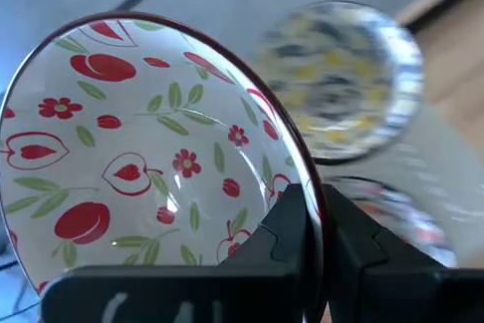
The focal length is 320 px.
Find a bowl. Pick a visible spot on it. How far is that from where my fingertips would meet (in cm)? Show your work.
Where the fingertips would meet: pixel (316, 202), depth ~ 11.0 cm
Bowl: pixel (338, 55), depth ~ 27.1 cm
Forward = object depth - fingertip depth = 27.1 - 11.0 = 16.1 cm
Right of the fingertips ~ 3.3 cm
Down from the fingertips ~ -9.5 cm
Straight-line distance = sqrt(forward**2 + right**2 + down**2) = sqrt(16.1**2 + 3.3**2 + (-9.5)**2) = 19.0 cm
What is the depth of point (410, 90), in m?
0.237
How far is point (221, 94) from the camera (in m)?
0.126
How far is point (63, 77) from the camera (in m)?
0.130
